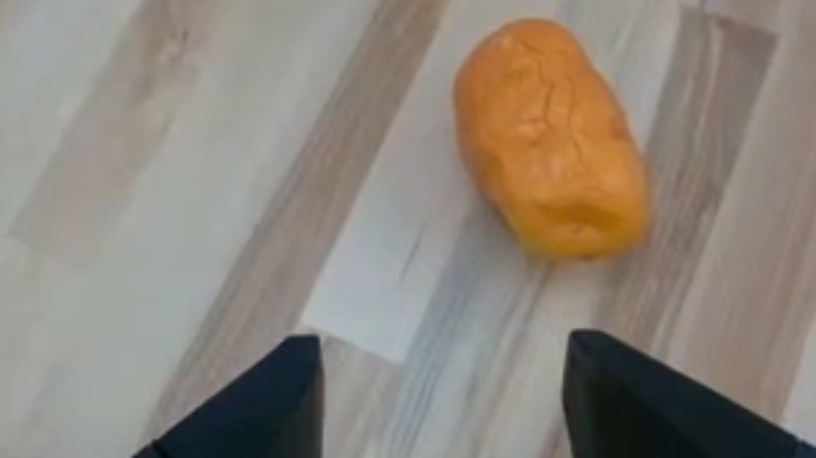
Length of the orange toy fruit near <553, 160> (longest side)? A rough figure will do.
about 3 inches
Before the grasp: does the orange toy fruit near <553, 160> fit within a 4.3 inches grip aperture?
yes
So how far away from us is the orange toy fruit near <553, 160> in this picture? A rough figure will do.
about 12 inches
